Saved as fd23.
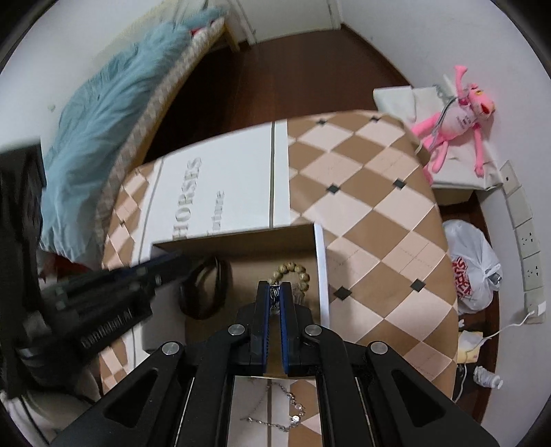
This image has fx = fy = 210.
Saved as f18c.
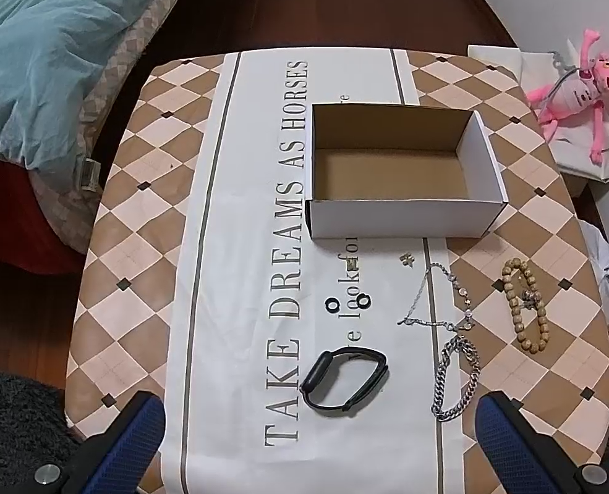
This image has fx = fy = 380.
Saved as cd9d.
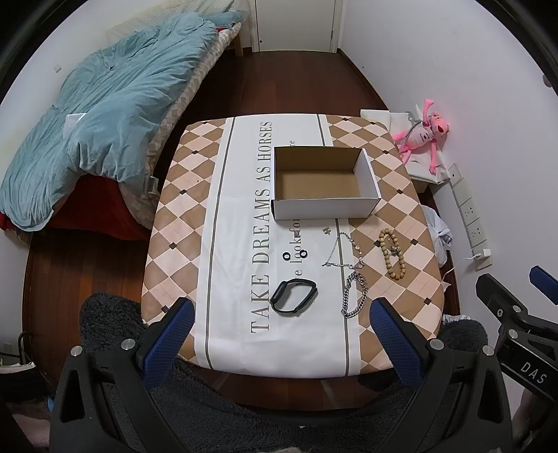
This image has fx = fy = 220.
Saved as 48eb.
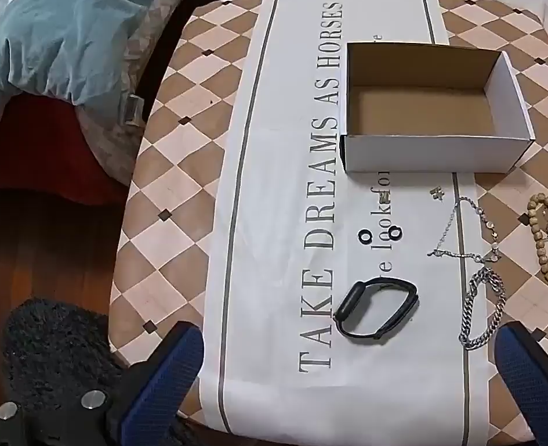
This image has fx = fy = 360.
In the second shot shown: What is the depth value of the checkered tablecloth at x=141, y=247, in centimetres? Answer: 37.6 cm
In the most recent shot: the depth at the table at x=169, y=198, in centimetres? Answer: 38.5 cm
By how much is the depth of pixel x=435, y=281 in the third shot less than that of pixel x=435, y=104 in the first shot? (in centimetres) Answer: 15.0 cm
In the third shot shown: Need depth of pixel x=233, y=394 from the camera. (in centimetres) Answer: 60.4 cm
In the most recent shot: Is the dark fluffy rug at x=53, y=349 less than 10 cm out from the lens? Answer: no
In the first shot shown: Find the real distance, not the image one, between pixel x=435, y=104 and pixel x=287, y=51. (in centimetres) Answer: 132.8 cm
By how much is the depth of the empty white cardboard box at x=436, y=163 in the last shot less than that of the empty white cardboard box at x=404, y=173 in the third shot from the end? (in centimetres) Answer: 8.8 cm
